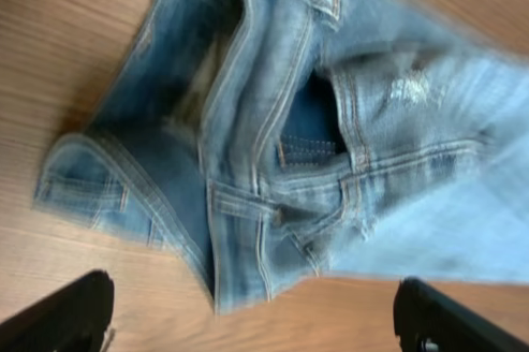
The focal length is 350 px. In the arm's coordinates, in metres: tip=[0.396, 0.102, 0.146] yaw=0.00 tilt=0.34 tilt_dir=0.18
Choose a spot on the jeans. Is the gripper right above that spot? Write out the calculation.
Jeans: pixel (321, 140)
Spot straight below the gripper: (180, 133)
Offset right in the picture ≈ 0.103 m
Offset up in the picture ≈ -0.014 m
Picture right, in the arm's axes = (cos(yaw), sin(yaw)) = (cos(0.00), sin(0.00)) = (1.000, 0.000)
Picture up, in the arm's axes = (-sin(yaw), cos(yaw)) = (0.000, 1.000)
Move = offset right × picture right + offset up × picture up = 0.103 × (1.000, 0.000) + (-0.014) × (0.000, 1.000) = (0.103, -0.014) m
New position = tip + move = (0.396, 0.102) + (0.103, -0.014) = (0.499, 0.088) m
Length of the move = √(0.103² + (-0.014)²) = 0.104 m
Lined up (within 0.02 m)? 0.104 ≥ 0.02, so no
